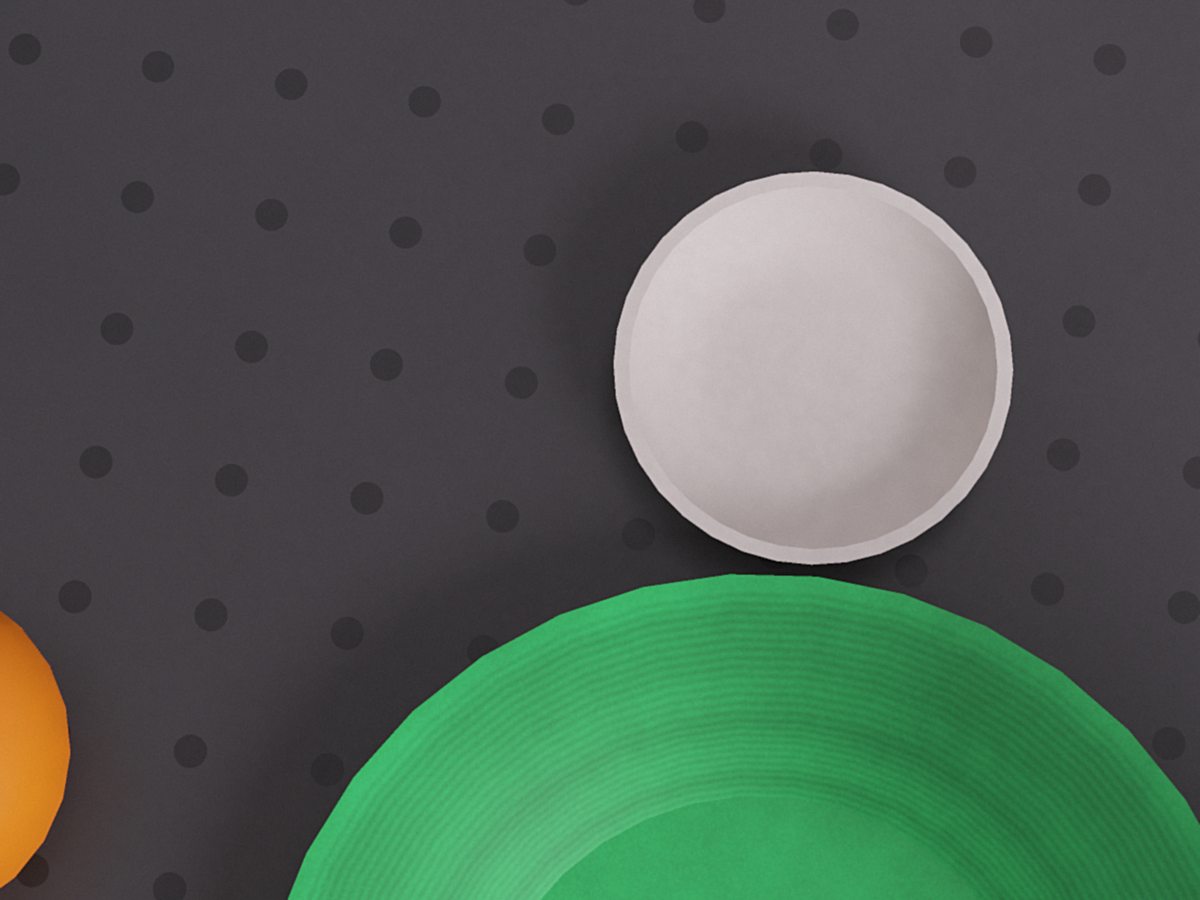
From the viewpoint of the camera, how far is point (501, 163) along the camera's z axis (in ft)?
2.71

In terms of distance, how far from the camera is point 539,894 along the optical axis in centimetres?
79.8

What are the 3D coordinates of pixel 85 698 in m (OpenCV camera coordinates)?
(-0.103, 0.050, 0.808)

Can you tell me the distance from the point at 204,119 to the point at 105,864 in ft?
0.50

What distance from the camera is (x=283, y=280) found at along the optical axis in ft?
2.70

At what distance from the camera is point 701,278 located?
2.672ft

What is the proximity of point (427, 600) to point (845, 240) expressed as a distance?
111 mm

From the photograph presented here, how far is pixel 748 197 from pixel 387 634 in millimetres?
113

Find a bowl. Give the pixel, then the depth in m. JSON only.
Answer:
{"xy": [813, 368], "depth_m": 0.815}

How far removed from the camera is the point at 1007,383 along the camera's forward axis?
801 mm

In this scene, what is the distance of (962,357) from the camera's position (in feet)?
2.66

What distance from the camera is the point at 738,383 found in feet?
2.67

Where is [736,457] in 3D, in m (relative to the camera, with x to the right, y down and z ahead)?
(0.027, 0.002, 0.812)

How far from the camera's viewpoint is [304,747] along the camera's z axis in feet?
2.65

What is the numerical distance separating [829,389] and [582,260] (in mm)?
57
